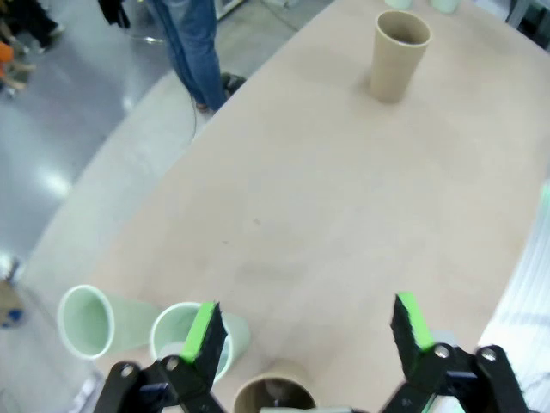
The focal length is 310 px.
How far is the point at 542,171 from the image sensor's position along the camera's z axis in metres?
0.454

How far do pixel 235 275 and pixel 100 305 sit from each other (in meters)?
0.204

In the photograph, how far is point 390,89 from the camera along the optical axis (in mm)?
479

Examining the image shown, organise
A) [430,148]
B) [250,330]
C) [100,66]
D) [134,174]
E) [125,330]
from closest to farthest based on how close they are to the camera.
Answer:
[125,330] < [250,330] < [430,148] < [134,174] < [100,66]

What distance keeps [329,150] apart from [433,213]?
0.655 feet

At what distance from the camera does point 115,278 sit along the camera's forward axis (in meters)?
0.475

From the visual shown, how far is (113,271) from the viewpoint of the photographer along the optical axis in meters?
0.479

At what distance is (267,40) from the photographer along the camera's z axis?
173.2 cm

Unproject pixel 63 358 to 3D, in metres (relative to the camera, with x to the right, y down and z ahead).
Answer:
(-1.165, 0.797, 1.286)

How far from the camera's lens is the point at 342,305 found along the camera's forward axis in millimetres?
431

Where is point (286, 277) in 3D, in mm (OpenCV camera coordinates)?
(15, 96, 452)

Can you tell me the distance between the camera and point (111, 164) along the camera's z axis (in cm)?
158.9

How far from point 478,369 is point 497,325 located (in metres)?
0.625

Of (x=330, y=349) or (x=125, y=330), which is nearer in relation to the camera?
(x=125, y=330)

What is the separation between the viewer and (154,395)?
0.287ft

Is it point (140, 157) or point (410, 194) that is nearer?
point (410, 194)

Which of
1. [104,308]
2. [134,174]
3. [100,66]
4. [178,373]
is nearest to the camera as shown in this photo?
[178,373]

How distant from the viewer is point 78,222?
1.510 meters

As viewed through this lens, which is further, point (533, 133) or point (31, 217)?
point (31, 217)

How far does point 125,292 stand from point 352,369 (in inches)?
14.89

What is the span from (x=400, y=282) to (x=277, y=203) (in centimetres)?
22.4

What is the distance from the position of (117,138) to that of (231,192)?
1.482m

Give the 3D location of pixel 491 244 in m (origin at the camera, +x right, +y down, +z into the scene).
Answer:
(0.357, 0.054, 0.430)
